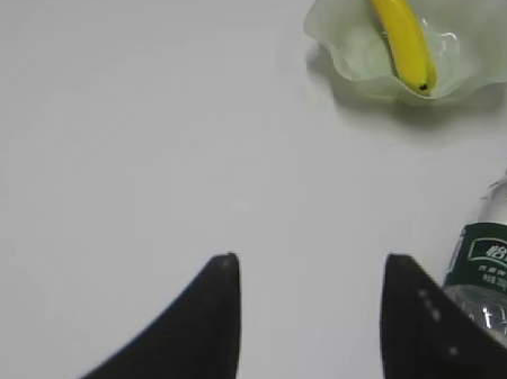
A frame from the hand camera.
Q1. What's the sideways correction so the jaws line up with the bottle located at (x=501, y=264)?
A1. 12.2 centimetres to the right

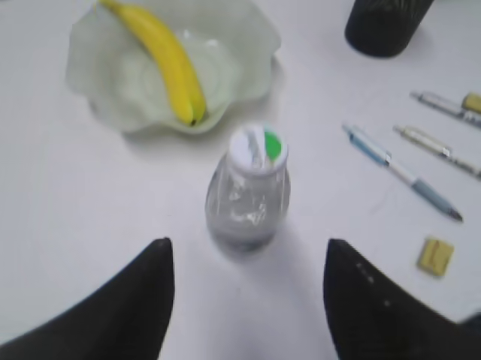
Q2. What's the sideways correction so the jaws line up with the banana located at (x=159, y=40)?
A2. 8.9 centimetres to the left

